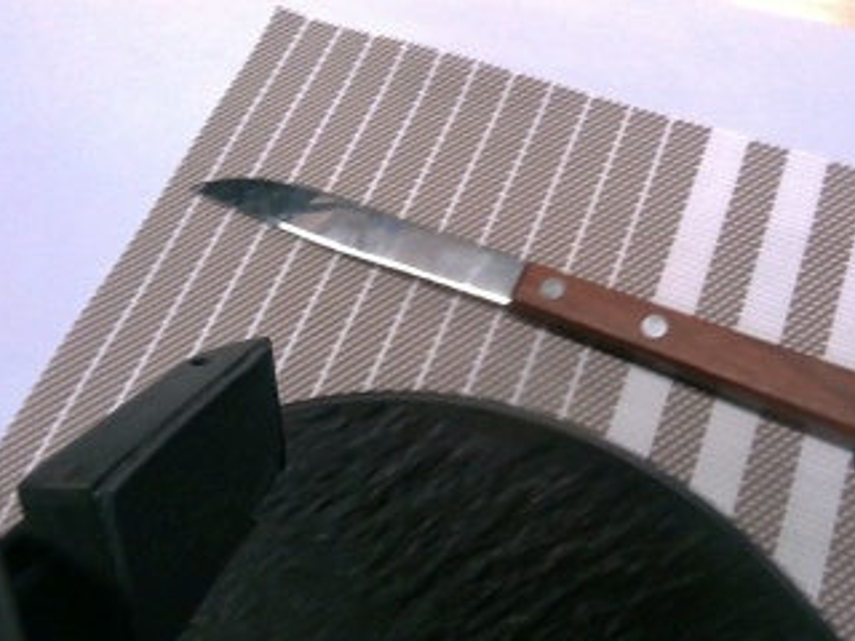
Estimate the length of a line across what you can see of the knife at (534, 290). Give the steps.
Real size ≈ 1.5 cm
Opposite edges: (525, 317), (544, 264)
Size in the image = sqrt((544 - 525)^2 + (317 - 264)^2) = 56 px
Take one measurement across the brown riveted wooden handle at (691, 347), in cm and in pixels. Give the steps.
Real size ≈ 1.5 cm
Opposite edges: (681, 377), (702, 319)
Size in the image = sqrt((702 - 681)^2 + (377 - 319)^2) = 62 px
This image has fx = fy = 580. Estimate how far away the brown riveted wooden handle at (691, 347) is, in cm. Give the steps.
Distance = focal length * real size / size in the image = 580 * 1.5 / 62 = 14.0 cm
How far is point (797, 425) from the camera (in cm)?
14.2
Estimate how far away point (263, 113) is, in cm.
18.7
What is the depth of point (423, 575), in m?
0.125
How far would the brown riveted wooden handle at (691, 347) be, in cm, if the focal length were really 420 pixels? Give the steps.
Distance = focal length * real size / size in the image = 420 * 1.5 / 62 = 10.2 cm
